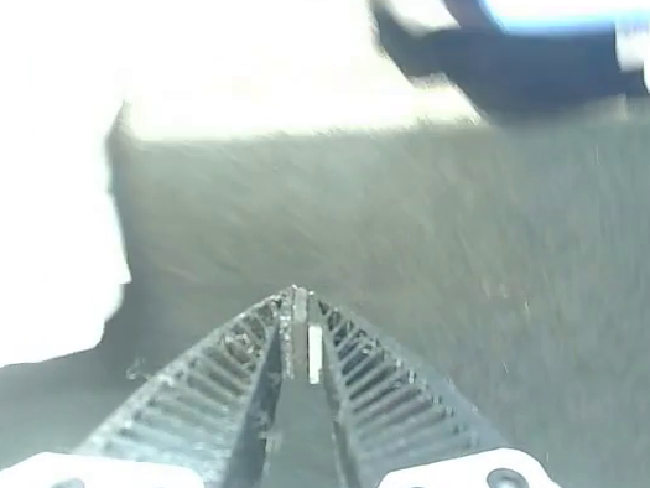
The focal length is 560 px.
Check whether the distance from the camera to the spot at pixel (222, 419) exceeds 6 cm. yes
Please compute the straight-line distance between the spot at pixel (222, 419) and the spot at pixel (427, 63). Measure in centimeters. 14 cm
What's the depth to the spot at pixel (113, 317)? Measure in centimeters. 20 cm
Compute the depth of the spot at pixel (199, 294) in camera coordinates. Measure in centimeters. 20 cm
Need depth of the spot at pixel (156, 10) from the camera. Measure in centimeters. 19 cm
